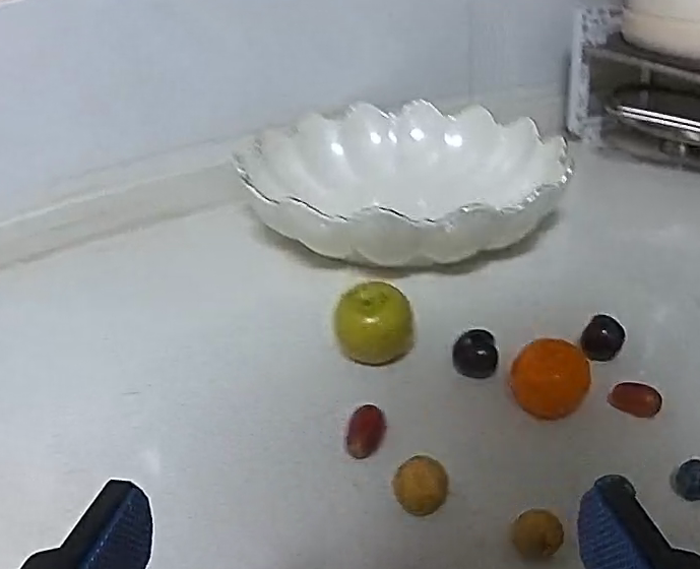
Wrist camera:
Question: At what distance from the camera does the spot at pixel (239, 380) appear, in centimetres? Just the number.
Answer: 37.9

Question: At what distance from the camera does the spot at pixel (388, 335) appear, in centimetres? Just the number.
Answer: 36.4

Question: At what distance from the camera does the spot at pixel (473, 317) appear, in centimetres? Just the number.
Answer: 42.0

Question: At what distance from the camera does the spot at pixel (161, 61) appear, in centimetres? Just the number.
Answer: 54.5

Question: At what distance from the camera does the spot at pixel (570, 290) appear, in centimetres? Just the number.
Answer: 44.3

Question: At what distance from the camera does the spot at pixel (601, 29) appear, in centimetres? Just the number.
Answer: 65.7

